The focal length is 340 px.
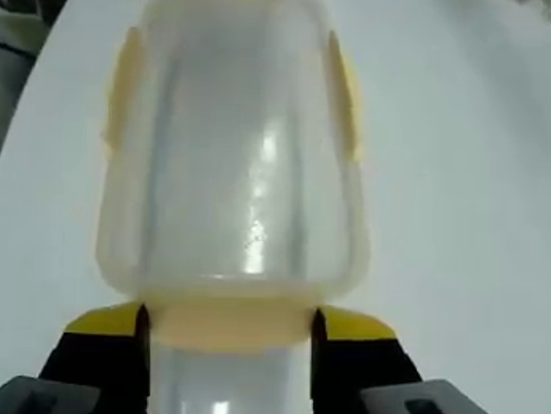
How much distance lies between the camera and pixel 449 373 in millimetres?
228

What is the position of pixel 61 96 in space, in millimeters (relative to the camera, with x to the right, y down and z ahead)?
(-186, -93, 241)

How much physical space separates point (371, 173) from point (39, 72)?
1.038 feet

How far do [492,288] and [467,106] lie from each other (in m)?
0.19

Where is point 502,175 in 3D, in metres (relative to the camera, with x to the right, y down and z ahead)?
(0.236, -0.023, 0.292)

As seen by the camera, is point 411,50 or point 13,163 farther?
point 411,50

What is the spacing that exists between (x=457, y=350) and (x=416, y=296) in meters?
0.07

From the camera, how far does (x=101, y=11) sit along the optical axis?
27.6 centimetres

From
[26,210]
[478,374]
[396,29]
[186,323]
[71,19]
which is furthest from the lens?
[396,29]

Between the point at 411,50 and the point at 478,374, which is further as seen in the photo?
the point at 411,50

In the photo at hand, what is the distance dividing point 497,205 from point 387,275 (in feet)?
0.48

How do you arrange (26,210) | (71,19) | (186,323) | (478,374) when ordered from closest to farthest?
(186,323)
(26,210)
(478,374)
(71,19)

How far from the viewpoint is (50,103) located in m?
0.24

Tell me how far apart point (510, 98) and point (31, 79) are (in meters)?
0.54

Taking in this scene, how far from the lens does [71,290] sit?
0.663ft

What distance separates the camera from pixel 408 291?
0.794ft

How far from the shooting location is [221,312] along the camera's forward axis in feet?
0.40

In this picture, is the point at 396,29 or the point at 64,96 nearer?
the point at 64,96

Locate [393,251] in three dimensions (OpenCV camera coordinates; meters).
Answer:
(0.091, 0.036, 0.249)

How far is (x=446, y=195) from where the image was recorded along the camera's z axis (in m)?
0.27

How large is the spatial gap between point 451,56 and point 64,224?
42.5 cm

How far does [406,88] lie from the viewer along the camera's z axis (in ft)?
0.98

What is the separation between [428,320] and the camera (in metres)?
0.24
